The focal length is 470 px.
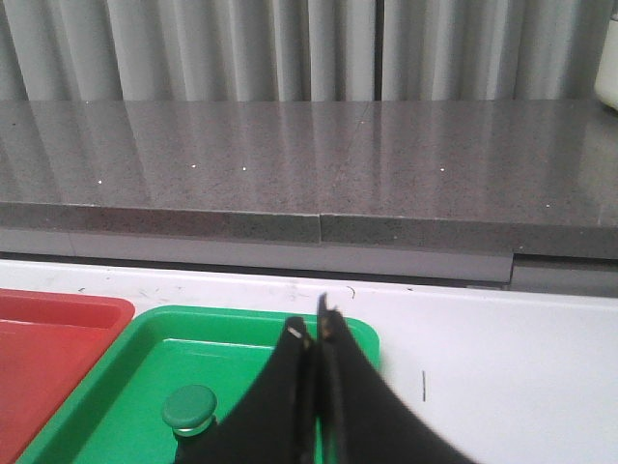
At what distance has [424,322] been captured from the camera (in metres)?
0.531

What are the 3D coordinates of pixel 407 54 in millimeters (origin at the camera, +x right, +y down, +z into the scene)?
(234, -382, 1099)

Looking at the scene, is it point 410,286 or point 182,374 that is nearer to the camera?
point 182,374

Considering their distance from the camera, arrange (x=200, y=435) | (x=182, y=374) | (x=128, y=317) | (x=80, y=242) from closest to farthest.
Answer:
1. (x=200, y=435)
2. (x=182, y=374)
3. (x=128, y=317)
4. (x=80, y=242)

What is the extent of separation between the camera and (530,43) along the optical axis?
3.469ft

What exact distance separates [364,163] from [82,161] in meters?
0.468

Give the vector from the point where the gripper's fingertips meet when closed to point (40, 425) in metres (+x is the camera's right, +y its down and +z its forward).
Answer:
(-0.217, 0.133, 0.270)

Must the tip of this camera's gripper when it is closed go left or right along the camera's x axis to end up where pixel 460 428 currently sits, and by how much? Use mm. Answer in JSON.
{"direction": "right", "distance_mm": 127}

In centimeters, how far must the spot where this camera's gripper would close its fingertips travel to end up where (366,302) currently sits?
46.4

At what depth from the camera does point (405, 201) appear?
59.7 centimetres

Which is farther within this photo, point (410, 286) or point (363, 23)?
point (363, 23)

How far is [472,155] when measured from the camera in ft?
2.455

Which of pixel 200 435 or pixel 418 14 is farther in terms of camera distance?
pixel 418 14

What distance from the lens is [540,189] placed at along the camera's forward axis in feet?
2.000

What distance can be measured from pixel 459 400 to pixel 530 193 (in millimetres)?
297

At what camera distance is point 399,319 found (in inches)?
21.15

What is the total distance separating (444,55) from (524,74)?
191 millimetres

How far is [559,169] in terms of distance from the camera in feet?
2.200

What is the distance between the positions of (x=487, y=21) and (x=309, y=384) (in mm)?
1123

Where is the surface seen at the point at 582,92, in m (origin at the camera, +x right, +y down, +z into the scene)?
(0.617, -0.286, 1.070)

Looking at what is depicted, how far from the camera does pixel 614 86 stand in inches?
35.02

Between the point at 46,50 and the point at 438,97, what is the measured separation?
3.128 ft

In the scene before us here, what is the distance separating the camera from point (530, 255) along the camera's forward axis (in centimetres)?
55.3

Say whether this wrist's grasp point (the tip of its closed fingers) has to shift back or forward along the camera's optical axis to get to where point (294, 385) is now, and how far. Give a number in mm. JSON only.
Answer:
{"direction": "back", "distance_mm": 35}

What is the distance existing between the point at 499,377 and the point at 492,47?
82.2cm

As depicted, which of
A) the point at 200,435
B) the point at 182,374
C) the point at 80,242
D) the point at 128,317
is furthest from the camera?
the point at 80,242

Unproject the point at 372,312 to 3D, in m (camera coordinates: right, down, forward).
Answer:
(0.077, 0.106, 0.551)
